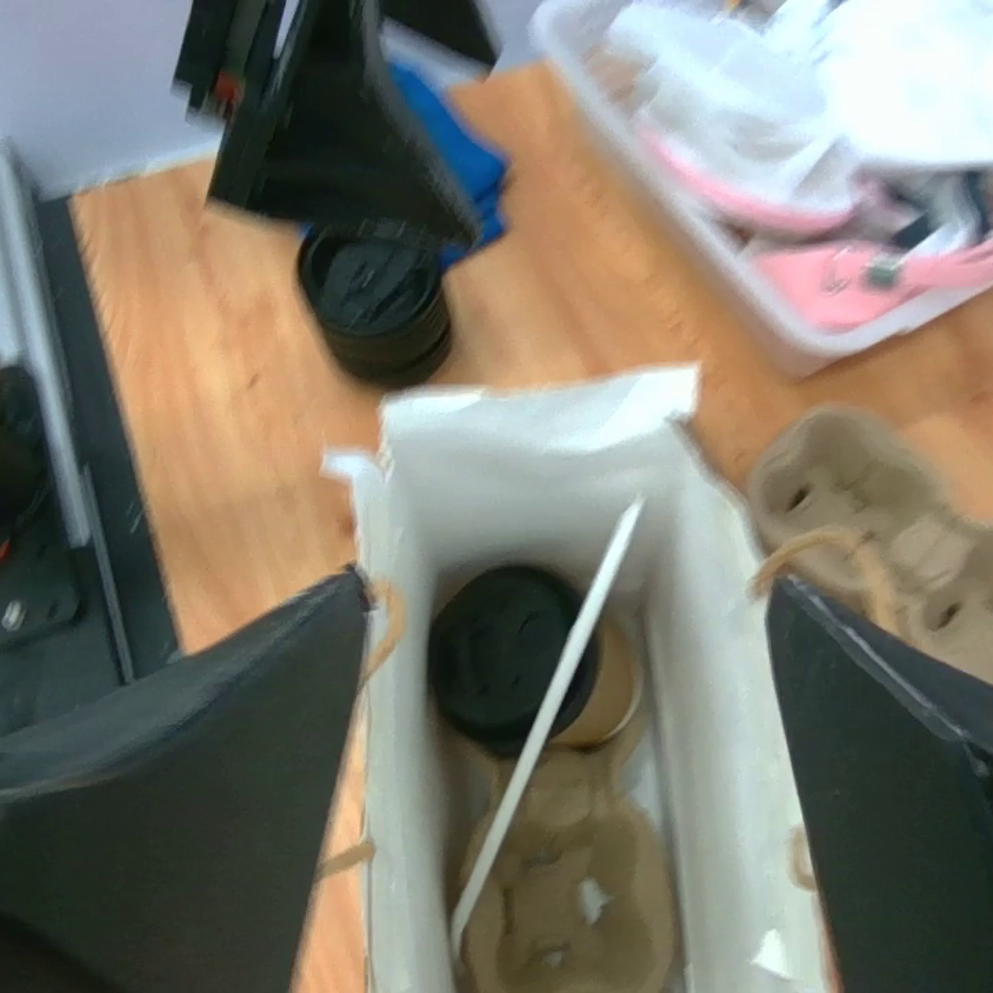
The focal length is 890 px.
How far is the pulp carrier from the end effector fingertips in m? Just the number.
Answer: 0.377
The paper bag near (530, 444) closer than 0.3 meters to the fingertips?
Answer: yes
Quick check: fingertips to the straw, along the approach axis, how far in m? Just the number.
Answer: 0.078
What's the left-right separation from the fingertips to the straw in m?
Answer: 0.011 to the left
